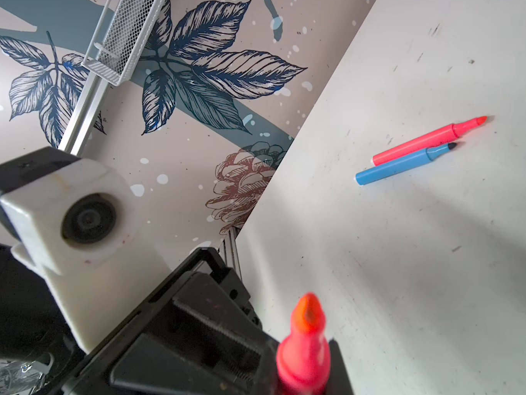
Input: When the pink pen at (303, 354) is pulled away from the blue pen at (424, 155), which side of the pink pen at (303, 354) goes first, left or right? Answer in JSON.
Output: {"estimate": "left"}
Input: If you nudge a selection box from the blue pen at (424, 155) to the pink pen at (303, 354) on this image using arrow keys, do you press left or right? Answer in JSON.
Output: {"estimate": "left"}
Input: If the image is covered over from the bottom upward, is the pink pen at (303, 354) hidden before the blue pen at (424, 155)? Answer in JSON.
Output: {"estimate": "yes"}
